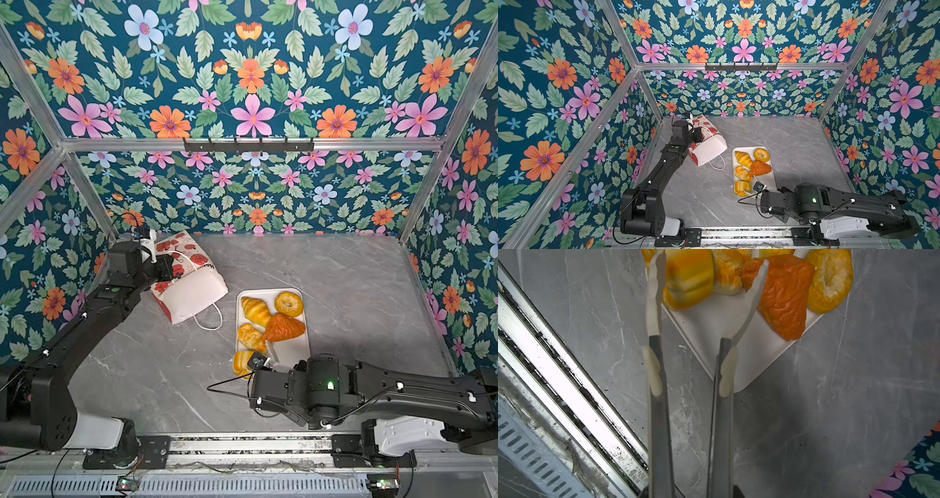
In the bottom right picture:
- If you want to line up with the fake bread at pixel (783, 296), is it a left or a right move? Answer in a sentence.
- In the photo, the fake bread at pixel (783, 296) is found to the right of the gripper.
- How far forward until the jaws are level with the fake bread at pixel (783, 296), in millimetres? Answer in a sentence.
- Along where the gripper points, the separation between its tips and the fake bread at pixel (783, 296) is 205 mm.
